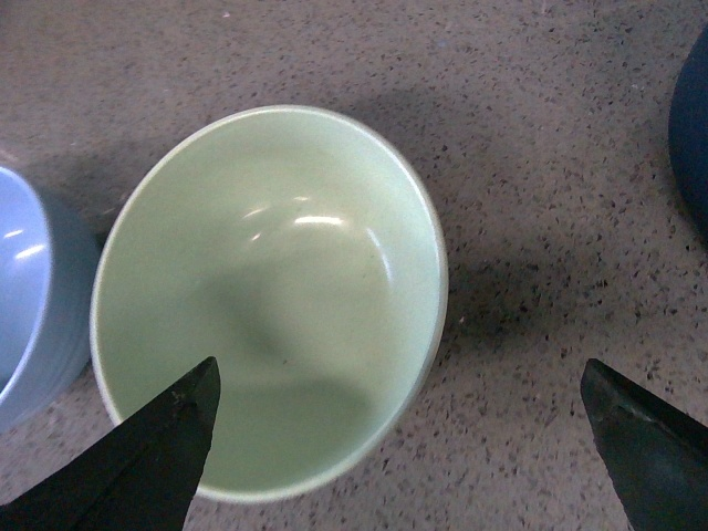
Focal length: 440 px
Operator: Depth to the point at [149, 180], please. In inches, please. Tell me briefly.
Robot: The camera is 6.0in from the point at [149, 180].
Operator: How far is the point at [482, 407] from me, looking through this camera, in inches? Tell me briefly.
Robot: The depth is 6.4in.
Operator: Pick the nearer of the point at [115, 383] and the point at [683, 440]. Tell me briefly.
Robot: The point at [683, 440], by the look of it.
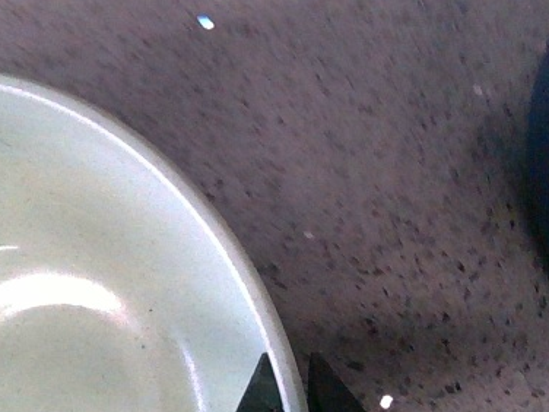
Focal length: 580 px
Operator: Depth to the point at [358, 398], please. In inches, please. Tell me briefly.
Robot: The camera is 6.0in from the point at [358, 398].
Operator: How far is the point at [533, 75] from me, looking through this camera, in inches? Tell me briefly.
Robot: The depth is 6.7in.
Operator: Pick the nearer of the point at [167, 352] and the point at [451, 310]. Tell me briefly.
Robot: The point at [167, 352], by the look of it.
